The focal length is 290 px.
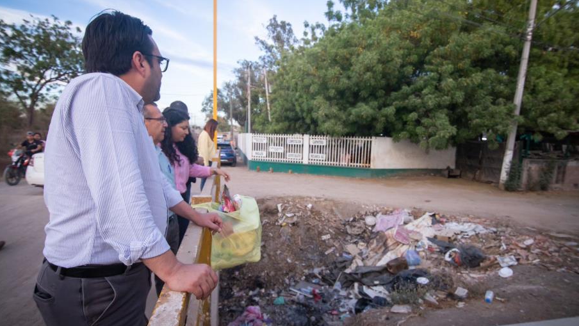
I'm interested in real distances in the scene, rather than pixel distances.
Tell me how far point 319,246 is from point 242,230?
3792 mm

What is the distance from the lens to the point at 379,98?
1053cm

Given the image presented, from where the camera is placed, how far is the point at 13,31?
13.2 m

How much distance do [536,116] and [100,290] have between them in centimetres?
1177

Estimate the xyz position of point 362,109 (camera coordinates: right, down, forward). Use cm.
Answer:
(256, -189, 1006)

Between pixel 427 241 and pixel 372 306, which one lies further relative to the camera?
pixel 427 241

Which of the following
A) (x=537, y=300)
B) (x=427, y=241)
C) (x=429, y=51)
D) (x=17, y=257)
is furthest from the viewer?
(x=429, y=51)

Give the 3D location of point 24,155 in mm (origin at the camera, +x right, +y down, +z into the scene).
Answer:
(-8271, -218, 9195)

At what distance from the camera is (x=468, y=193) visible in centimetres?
897

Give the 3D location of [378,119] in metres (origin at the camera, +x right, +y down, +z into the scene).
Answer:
(3.24, -1.58, 10.42)

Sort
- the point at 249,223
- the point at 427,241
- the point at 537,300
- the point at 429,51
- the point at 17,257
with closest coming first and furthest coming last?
the point at 249,223, the point at 537,300, the point at 17,257, the point at 427,241, the point at 429,51

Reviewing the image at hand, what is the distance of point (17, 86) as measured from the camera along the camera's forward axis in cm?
1340

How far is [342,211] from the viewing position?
6951 millimetres

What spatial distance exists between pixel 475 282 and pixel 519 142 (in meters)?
8.35

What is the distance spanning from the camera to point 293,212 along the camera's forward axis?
6.70m

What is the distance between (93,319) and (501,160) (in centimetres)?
1239

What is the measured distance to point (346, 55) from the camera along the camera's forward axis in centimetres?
1058

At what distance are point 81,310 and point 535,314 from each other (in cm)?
425

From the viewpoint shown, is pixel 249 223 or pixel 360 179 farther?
pixel 360 179

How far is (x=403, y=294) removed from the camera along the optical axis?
3.68 m

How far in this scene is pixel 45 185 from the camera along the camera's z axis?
1.04m

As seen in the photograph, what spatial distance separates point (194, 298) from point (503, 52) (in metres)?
12.1

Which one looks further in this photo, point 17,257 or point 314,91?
point 314,91
